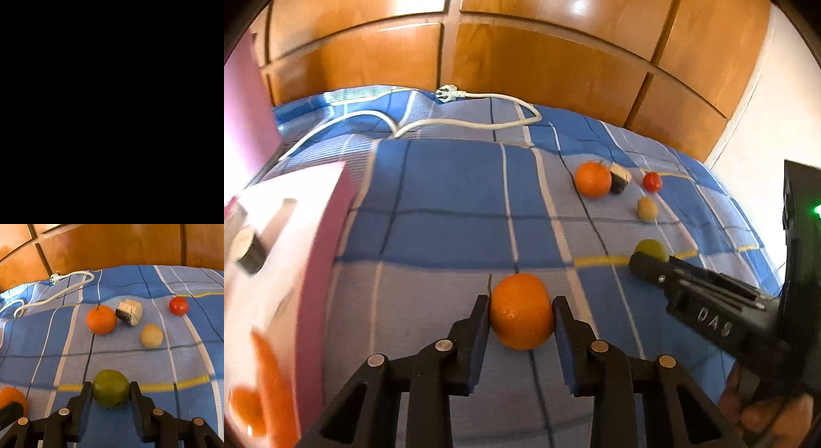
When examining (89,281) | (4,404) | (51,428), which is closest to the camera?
(51,428)

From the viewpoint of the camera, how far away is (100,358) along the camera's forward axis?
158 mm

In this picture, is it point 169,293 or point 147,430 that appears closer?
point 147,430

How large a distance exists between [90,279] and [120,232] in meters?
0.160

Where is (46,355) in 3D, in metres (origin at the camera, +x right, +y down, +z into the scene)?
(-0.092, 0.026, 0.178)

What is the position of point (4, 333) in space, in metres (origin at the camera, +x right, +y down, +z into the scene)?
(-0.223, -0.011, 0.226)

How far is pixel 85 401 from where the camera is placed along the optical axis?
0.085m

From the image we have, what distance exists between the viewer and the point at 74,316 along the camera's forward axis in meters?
0.217

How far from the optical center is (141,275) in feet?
0.907

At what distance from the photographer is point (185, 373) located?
12.2cm

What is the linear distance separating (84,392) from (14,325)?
0.739 feet

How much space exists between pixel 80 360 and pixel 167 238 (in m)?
0.357

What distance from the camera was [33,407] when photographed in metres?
0.125

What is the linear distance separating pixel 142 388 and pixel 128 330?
8.0cm

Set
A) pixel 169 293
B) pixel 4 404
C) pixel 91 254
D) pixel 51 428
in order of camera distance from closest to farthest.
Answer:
pixel 51 428 → pixel 4 404 → pixel 169 293 → pixel 91 254

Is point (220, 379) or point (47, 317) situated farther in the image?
point (47, 317)

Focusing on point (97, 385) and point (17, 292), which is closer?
point (97, 385)

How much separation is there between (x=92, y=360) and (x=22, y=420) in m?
0.107

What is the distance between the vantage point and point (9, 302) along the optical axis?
1.245ft

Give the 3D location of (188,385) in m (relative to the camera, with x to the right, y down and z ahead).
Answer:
(0.074, 0.046, 0.112)

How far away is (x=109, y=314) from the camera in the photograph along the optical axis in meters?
0.169

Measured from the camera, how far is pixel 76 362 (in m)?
0.161

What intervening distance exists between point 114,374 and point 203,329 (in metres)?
0.132
